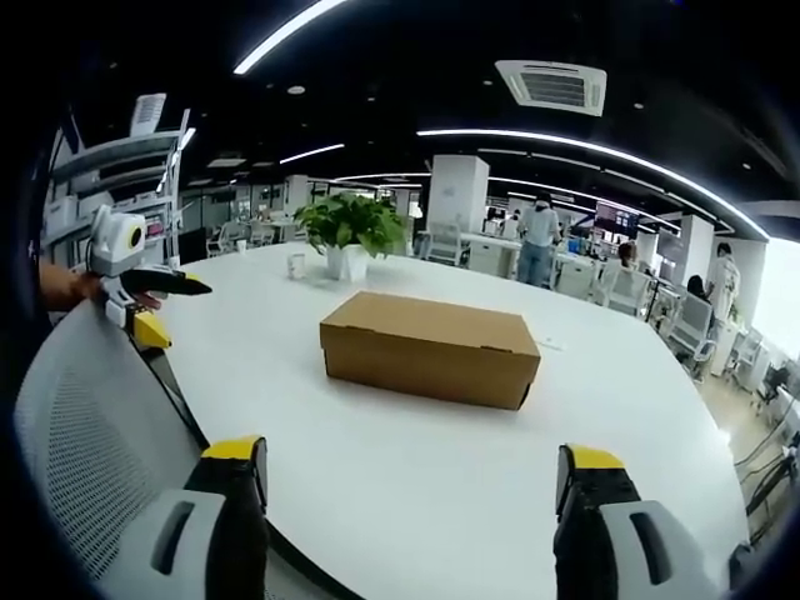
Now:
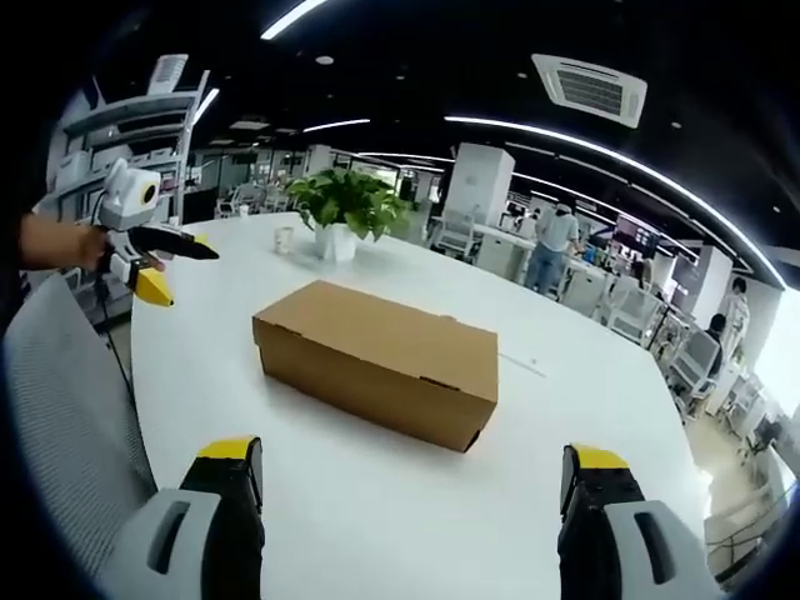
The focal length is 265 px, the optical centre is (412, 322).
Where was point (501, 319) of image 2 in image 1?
[511, 311]
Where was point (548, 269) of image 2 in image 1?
[537, 265]
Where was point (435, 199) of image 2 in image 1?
[416, 214]
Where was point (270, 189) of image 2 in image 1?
[254, 224]
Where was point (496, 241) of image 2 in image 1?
[484, 247]
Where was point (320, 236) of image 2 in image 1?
[334, 259]
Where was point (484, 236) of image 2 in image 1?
[471, 244]
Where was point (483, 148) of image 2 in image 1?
[456, 157]
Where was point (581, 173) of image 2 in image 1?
[555, 167]
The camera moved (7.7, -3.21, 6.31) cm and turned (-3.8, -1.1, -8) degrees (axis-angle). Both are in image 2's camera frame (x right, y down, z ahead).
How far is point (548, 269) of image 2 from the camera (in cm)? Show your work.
Same point in image 1: (537, 265)
Lens distortion: too large to triangulate
Depth ≈ 252.8 cm
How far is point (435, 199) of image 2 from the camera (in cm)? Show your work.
Same point in image 1: (416, 214)
Lens distortion: too large to triangulate
Depth ≈ 567.4 cm
